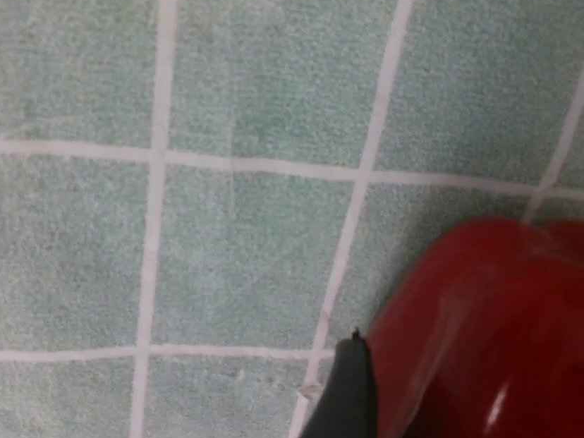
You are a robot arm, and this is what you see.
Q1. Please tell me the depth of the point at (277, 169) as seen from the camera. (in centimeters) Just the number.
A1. 13

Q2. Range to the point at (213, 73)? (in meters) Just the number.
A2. 0.11

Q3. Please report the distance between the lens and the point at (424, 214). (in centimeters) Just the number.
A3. 14

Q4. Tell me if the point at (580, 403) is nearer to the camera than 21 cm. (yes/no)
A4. yes

